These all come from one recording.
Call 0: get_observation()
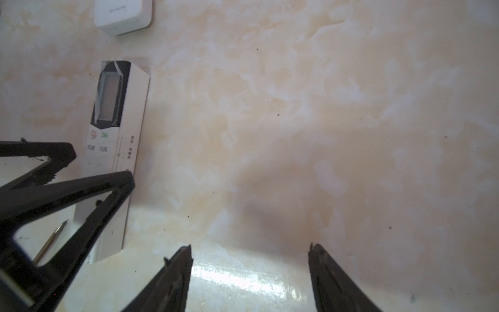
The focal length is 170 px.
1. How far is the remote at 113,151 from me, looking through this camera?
5.5 inches
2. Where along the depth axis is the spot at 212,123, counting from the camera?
5.8 inches
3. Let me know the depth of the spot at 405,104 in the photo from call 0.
4.5 inches
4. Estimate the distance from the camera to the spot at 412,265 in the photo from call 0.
4.2 inches
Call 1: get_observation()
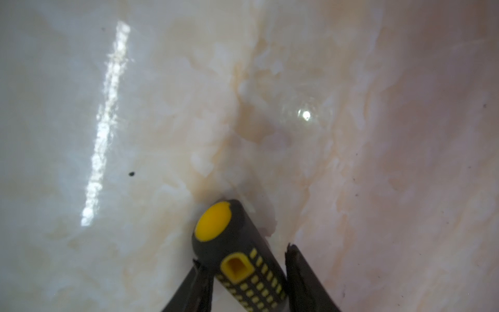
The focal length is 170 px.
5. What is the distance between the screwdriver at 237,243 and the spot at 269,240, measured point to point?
1.6 inches
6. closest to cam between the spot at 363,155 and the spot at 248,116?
the spot at 248,116
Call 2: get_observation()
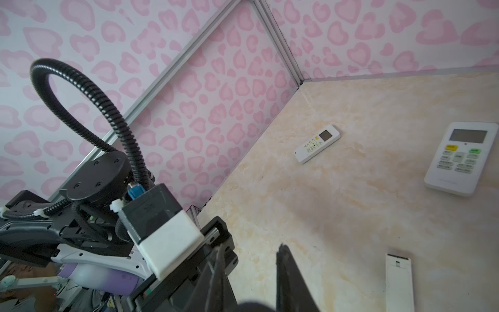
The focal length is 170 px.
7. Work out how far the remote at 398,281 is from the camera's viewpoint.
9.8 inches
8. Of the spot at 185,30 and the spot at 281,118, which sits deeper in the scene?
the spot at 281,118
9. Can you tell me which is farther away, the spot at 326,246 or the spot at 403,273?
the spot at 326,246
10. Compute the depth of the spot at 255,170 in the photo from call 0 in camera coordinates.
5.2 inches
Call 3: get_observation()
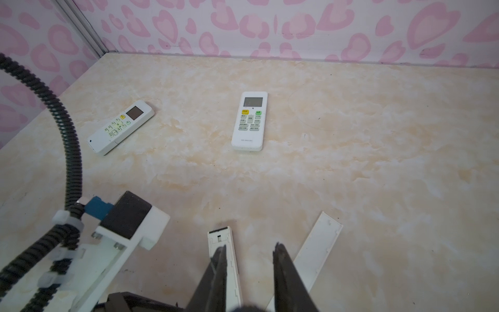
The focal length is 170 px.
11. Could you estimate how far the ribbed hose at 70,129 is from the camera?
6.1 inches
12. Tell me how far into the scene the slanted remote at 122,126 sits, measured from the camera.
13.9 inches
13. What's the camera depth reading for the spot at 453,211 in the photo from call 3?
8.9 inches
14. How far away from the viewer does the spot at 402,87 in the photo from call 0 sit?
4.6 inches
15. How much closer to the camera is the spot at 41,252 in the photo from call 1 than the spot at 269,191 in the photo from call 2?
18.3 inches
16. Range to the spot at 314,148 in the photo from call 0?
5.0 inches
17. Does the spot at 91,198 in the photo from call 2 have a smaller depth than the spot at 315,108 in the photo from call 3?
yes
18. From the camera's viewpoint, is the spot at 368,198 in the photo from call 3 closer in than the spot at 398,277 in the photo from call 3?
no
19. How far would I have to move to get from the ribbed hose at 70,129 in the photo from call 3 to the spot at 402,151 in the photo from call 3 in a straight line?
16.5 inches
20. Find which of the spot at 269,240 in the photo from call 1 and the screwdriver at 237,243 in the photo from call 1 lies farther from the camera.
the spot at 269,240 in the photo from call 1
